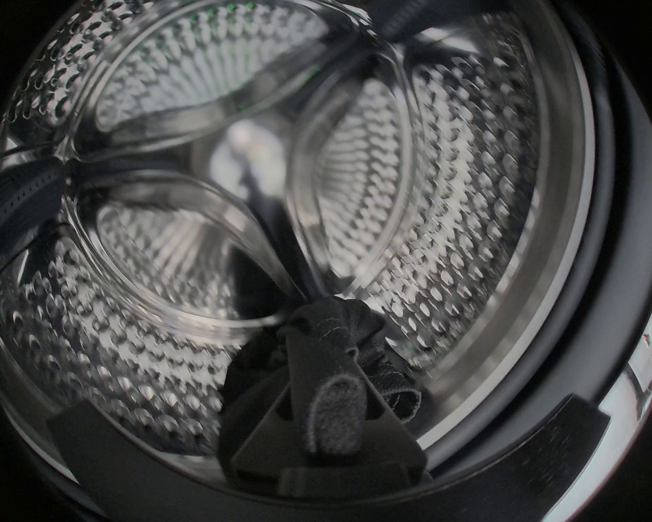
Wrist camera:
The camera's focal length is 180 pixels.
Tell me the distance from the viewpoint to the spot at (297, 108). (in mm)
142 mm.
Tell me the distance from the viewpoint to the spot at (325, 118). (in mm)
162 mm.
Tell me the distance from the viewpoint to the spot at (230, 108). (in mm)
116 mm.
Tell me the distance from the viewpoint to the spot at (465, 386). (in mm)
210 mm.
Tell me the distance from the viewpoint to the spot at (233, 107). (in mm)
117 mm.
